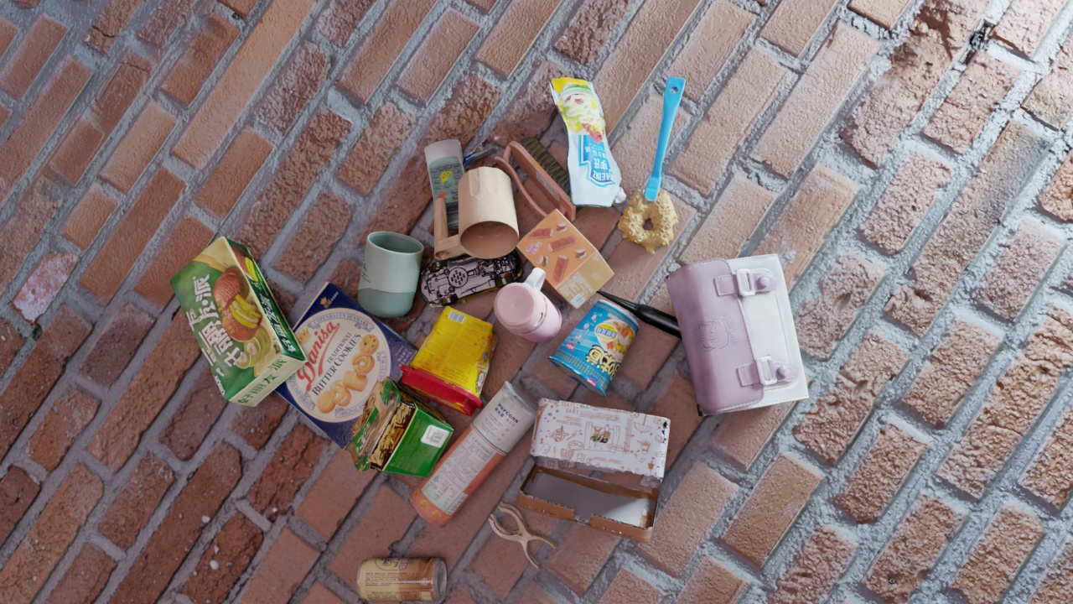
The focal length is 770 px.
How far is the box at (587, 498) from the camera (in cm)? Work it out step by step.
Edge pixels: (529, 449), (662, 478)
Real size ≈ 18.1 cm
Apparent size = √((662 − 529)² + (478 − 449)²) = 136 px
Distance from the camera = focal length × real size / apparent size = 770 × 18.1 / 136 = 102.5 cm
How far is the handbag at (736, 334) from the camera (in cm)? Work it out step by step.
Edge pixels: (721, 259), (752, 409)
Real size ≈ 20.2 cm
Apparent size = √((752 − 721)² + (409 − 259)²) = 153 px
Distance from the camera = focal length × real size / apparent size = 770 × 20.2 / 153 = 101.7 cm
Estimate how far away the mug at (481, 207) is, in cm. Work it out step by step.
Edge pixels: (480, 166), (480, 259)
Real size ≈ 13.1 cm
Apparent size = 259 − 166 = 93 px
Distance from the camera = focal length × real size / apparent size = 770 × 13.1 / 93 = 108.5 cm
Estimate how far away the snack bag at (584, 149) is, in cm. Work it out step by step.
Edge pixels: (571, 77), (600, 207)
Real size ≈ 18.9 cm
Apparent size = √((600 − 571)² + (207 − 77)²) = 133 px
Distance from the camera = focal length × real size / apparent size = 770 × 18.9 / 133 = 109.4 cm
